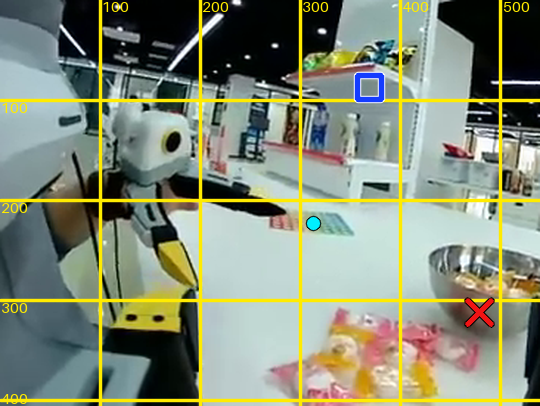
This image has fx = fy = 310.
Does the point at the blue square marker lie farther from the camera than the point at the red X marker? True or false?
true
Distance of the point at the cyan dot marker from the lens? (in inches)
32 inches
